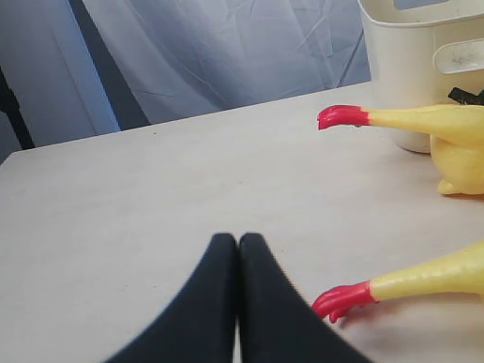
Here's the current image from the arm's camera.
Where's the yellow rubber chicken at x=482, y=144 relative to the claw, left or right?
right

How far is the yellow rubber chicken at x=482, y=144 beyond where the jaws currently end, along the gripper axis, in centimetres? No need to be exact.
25

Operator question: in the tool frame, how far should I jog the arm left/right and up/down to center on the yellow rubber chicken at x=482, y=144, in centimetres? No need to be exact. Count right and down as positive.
[20, 6]

